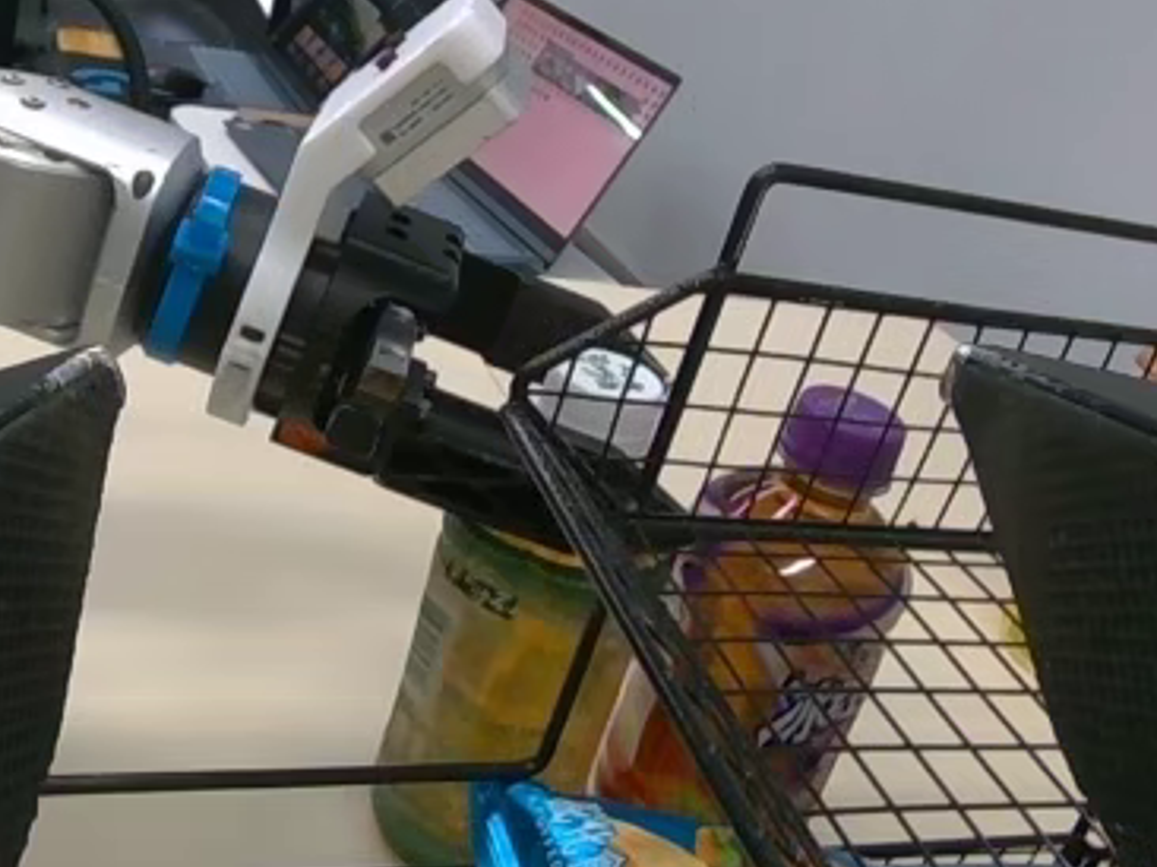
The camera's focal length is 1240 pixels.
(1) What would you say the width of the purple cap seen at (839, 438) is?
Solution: About 29 millimeters across.
